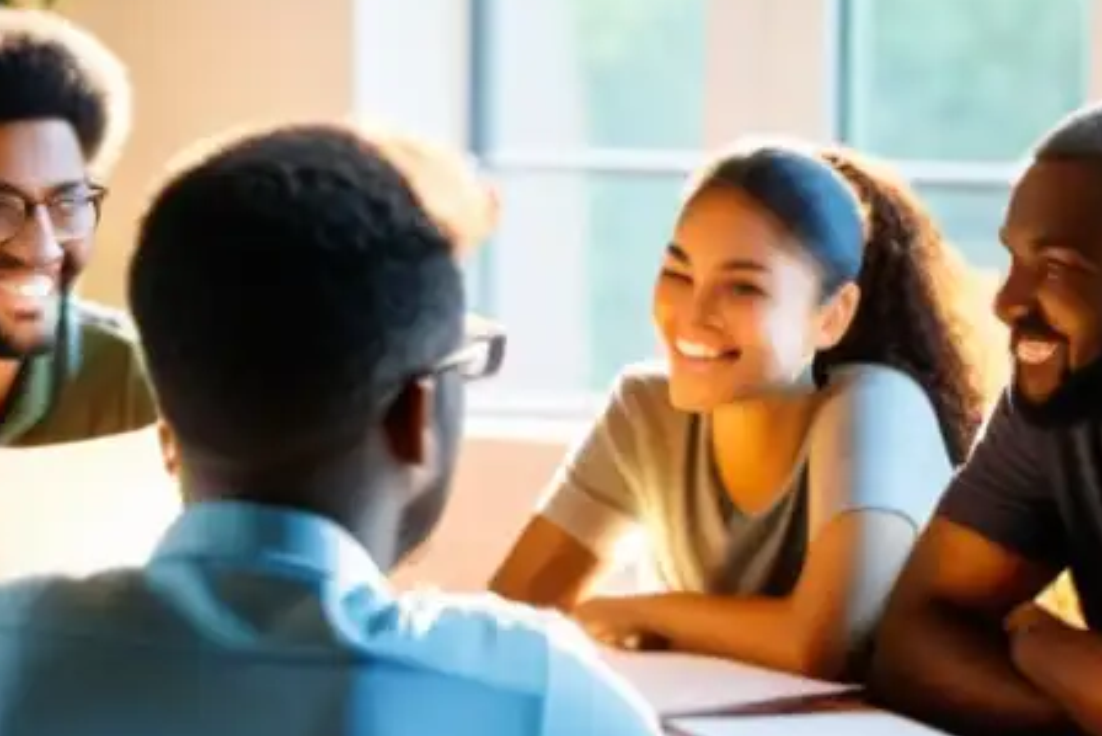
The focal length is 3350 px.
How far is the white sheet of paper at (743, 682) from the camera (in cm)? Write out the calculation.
Edge pixels: (625, 679), (854, 690)
Real span ≈ 20.2 cm
Span in the image = √((854 - 625)² + (690 - 679)²) = 229 px
Depth = focal length × real span / span in the image = 3350 × 20.2 / 229 = 295.5 cm
